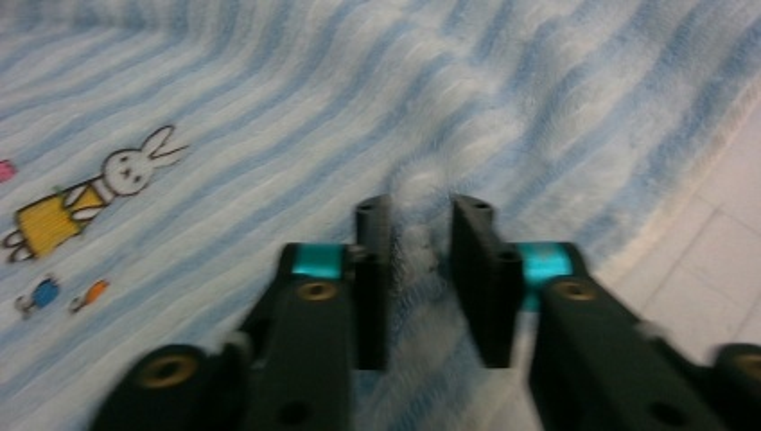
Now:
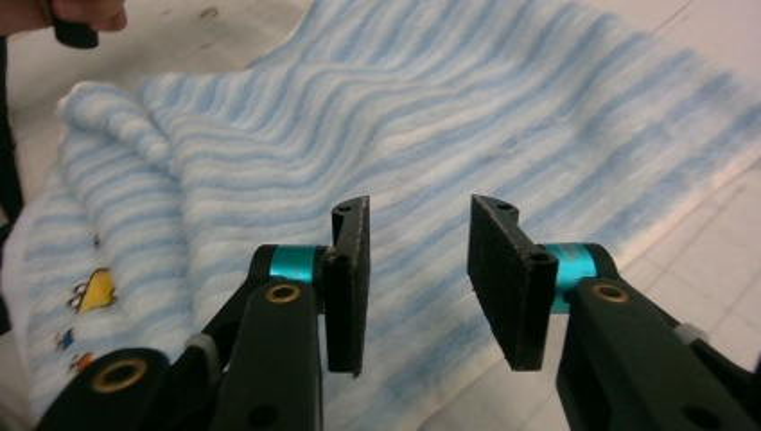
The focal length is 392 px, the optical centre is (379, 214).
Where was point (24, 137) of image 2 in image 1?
out of view
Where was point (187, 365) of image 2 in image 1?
on the gripper
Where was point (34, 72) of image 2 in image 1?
out of view
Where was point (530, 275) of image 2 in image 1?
on the gripper
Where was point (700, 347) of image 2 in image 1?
on the gripper
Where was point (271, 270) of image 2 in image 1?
on the gripper
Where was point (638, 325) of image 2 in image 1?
on the gripper
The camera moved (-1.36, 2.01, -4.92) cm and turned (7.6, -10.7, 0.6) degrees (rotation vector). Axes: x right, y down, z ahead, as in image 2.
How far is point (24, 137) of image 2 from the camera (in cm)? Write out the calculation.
In image 1: out of view, so can't triangulate
Estimated depth ≈ 27.1 cm
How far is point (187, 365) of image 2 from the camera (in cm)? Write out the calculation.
In image 1: it moves with the camera, so can't triangulate
Estimated depth ≈ 5.8 cm
